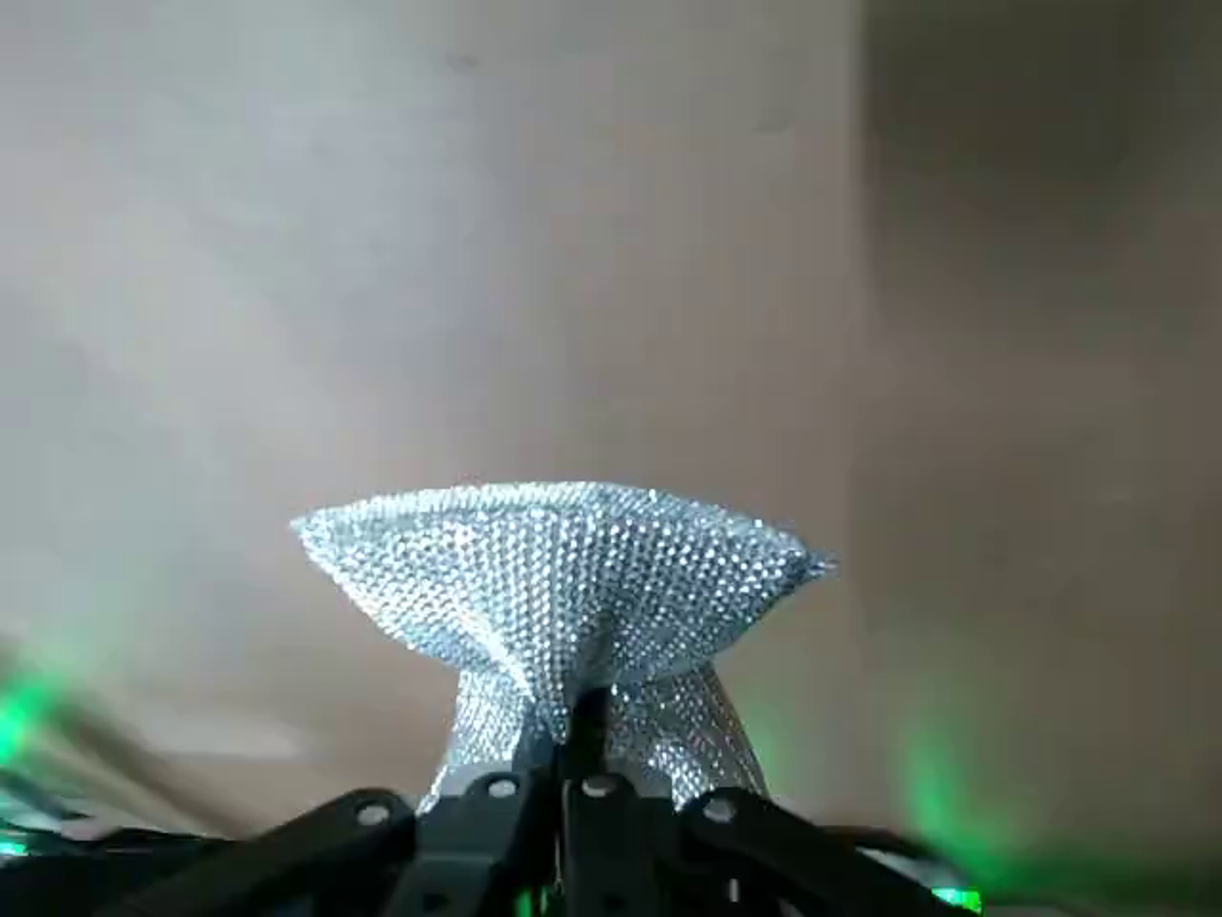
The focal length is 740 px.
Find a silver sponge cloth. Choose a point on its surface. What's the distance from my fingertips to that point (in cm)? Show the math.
Where the fingertips would meet: pixel (573, 721), depth ~ 15.6 cm
Silver sponge cloth: pixel (554, 591), depth ~ 12.6 cm
Forward = object depth - fingertip depth = 12.6 - 15.6 = -3.0 cm
Right of the fingertips ~ -0.1 cm
Down from the fingertips ~ -3.3 cm
Distance = sqrt(forward**2 + right**2 + down**2) = sqrt((-3.0)**2 + (-0.1)**2 + (-3.3)**2) = 4.5 cm
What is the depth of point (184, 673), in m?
0.55
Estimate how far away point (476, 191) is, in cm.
22.7
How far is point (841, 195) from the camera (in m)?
0.21
